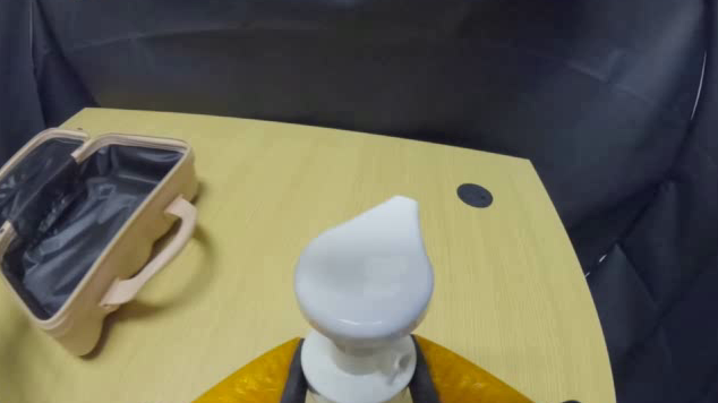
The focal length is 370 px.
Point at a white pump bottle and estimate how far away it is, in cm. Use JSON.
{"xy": [364, 288], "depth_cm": 8.5}
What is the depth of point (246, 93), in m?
0.641
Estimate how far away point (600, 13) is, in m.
0.438
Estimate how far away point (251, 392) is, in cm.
10.1
